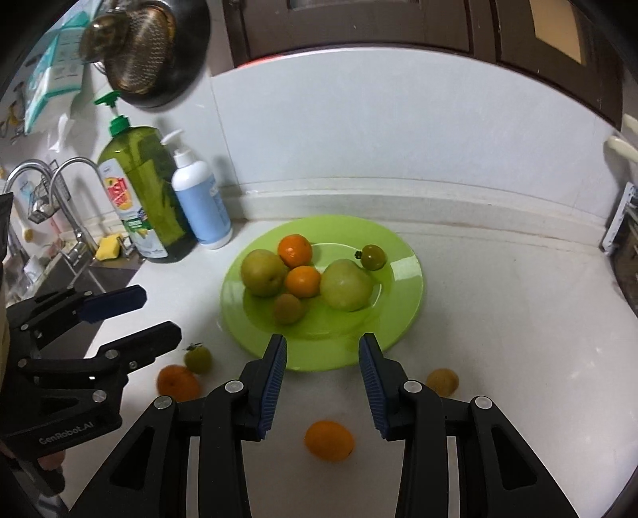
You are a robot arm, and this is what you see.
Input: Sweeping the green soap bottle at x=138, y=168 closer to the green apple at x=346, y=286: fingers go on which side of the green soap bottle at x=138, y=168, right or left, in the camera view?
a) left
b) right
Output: a
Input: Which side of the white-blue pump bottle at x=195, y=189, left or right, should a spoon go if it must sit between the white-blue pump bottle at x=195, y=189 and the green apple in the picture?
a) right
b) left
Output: a
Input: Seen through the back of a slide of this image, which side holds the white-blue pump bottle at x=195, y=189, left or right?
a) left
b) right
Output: b
